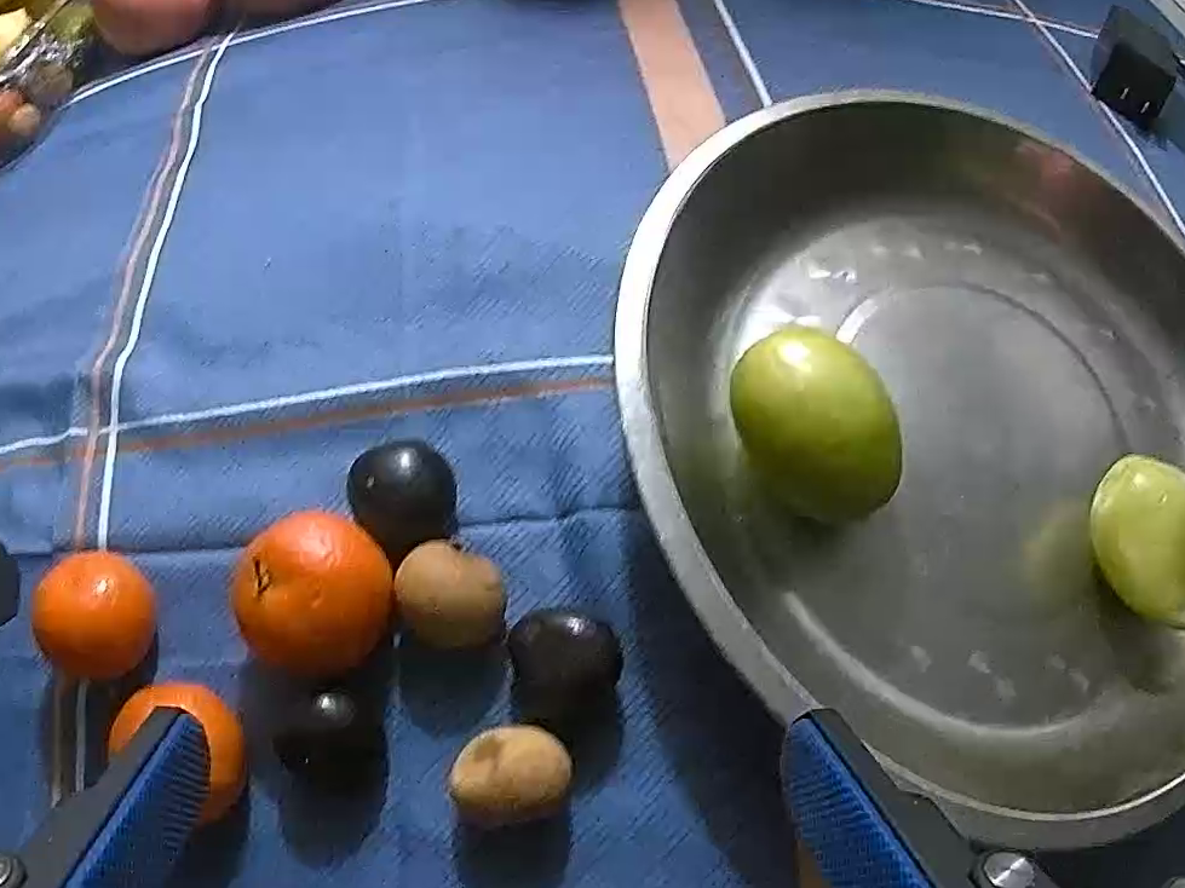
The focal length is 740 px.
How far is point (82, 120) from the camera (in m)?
0.30
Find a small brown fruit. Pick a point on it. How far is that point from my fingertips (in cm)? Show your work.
Where the fingertips would meet: at (495, 714), depth ≈ 12.9 cm
Small brown fruit: at (448, 593), depth ≈ 16.8 cm
Forward = object depth - fingertip depth = 16.8 - 12.9 = 3.9 cm
Right of the fingertips ≈ -1.0 cm
Down from the fingertips ≈ -1.7 cm
Distance = √(forward² + right² + down²) = √(3.9² + (-1.0)² + (-1.7)²) = 4.4 cm
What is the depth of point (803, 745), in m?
0.10
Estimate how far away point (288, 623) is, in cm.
16.0
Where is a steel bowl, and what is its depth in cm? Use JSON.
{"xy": [1040, 330], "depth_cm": 19.3}
